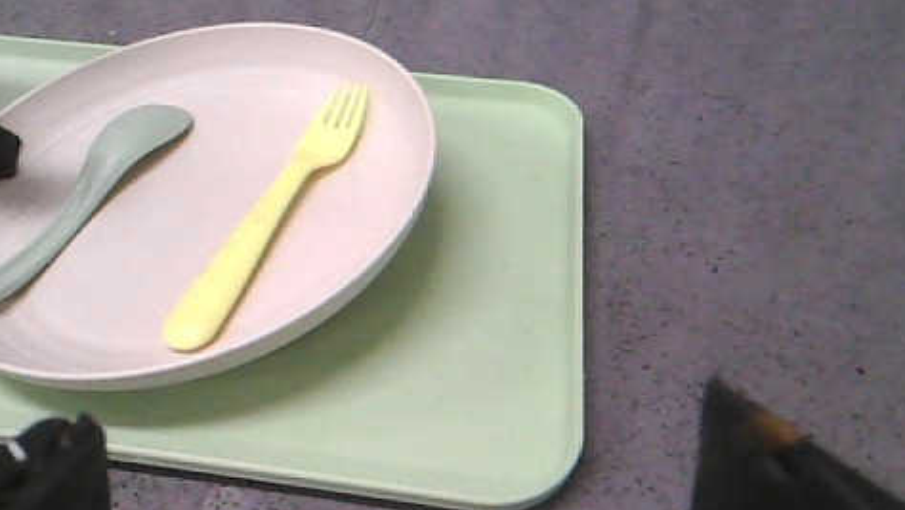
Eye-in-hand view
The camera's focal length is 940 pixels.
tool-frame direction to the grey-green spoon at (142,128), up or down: Down.
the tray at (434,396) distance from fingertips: 9.5 inches.
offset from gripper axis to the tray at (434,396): 0.7 inches to the right, then 4.6 inches down.
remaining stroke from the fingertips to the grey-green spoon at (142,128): 14.5 inches.
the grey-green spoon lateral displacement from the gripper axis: 4.9 inches to the left.
